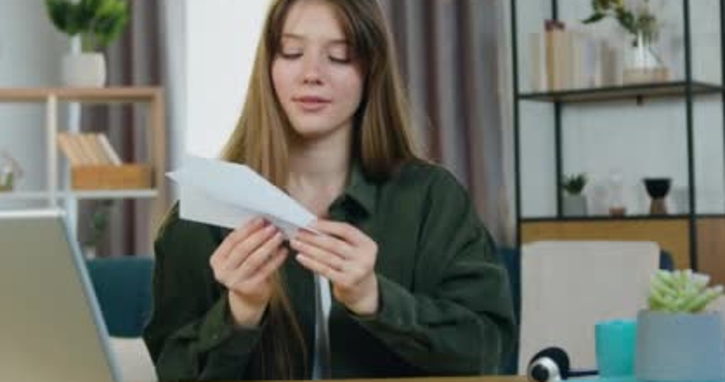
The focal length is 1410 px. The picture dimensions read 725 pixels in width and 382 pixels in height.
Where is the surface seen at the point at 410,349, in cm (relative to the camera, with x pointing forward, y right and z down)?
(179, 6, 20)

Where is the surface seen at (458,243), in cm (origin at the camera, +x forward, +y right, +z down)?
(201, 14, 7)

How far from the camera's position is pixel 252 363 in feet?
6.38

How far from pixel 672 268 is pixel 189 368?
2.23m

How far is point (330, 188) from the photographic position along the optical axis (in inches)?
81.0

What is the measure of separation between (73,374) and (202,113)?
4526mm

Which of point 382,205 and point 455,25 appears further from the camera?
point 455,25

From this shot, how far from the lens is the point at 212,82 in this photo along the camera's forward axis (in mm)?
5694

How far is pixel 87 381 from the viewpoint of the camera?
1.21 meters

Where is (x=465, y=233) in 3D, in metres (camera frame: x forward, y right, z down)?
(2.03, 0.15, 0.06)

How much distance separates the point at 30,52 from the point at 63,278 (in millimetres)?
5034

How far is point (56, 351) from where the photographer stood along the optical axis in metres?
1.22

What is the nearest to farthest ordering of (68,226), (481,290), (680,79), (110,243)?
(68,226)
(481,290)
(680,79)
(110,243)

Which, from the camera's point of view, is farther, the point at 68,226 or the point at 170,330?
the point at 170,330

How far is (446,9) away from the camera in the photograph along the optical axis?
190 inches

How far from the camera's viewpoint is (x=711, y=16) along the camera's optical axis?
4.49 m

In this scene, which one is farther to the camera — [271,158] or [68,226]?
[271,158]

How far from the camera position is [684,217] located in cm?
428

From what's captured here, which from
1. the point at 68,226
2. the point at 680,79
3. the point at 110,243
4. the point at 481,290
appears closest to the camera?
the point at 68,226

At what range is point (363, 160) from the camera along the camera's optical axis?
6.69 ft

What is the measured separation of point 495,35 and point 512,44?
218 millimetres

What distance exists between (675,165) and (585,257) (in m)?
0.73

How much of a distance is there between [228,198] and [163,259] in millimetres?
554
